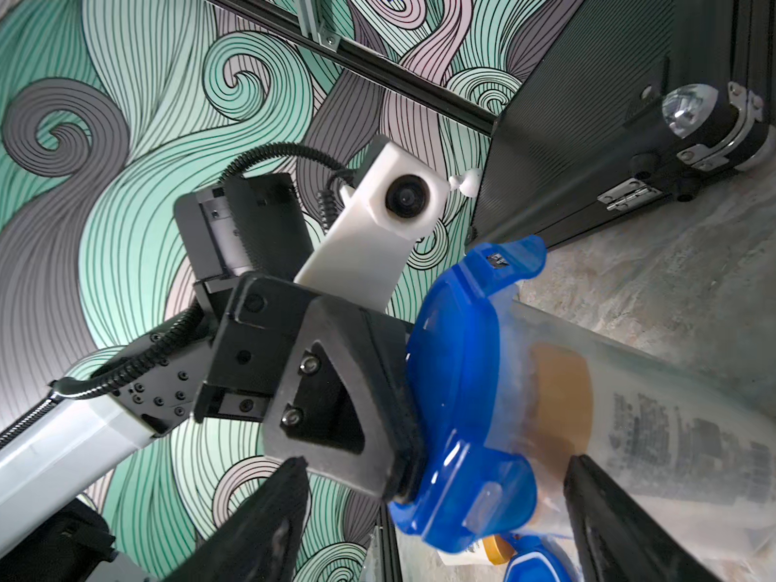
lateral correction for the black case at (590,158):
right
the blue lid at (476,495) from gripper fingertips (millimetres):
17
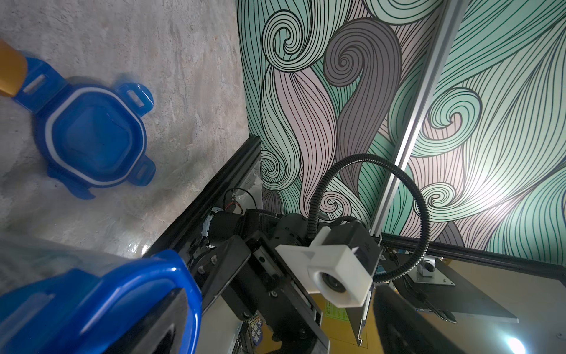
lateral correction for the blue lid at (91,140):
left
